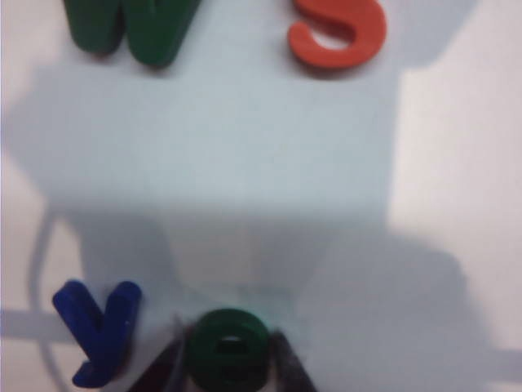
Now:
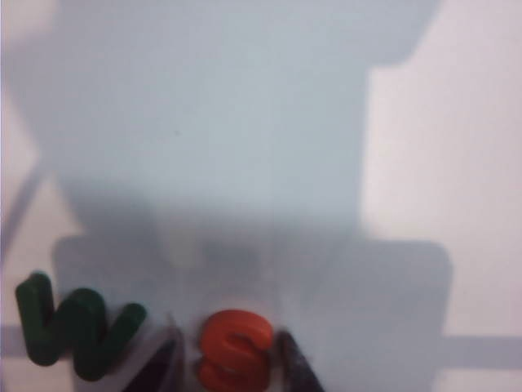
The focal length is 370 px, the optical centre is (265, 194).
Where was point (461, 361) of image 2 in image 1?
out of view
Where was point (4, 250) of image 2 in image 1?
out of view
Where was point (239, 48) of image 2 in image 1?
out of view
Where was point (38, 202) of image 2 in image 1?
out of view
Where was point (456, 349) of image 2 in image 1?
out of view
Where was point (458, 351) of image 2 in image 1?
out of view
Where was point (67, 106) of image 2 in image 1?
out of view
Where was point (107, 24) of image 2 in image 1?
out of view
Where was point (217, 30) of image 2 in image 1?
out of view
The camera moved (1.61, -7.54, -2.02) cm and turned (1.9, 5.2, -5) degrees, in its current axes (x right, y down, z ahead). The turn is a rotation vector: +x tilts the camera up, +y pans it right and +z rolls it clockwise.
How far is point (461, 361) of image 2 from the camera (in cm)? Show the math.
In image 1: out of view, so can't triangulate
Estimated depth ≈ 9.8 cm
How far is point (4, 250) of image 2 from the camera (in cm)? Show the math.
In image 1: out of view, so can't triangulate
Estimated depth ≈ 9.4 cm
